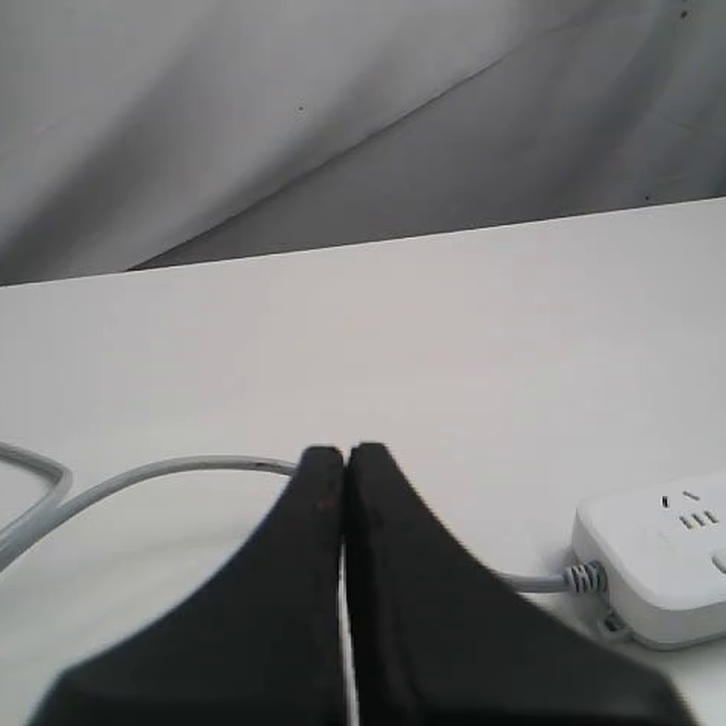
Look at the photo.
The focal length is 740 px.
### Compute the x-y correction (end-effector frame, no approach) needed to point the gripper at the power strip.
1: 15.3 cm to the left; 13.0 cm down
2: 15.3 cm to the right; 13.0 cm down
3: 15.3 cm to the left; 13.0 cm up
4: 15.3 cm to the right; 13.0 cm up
2: 15.3 cm to the right; 13.0 cm down

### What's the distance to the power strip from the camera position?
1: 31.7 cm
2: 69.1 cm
1: 31.7 cm

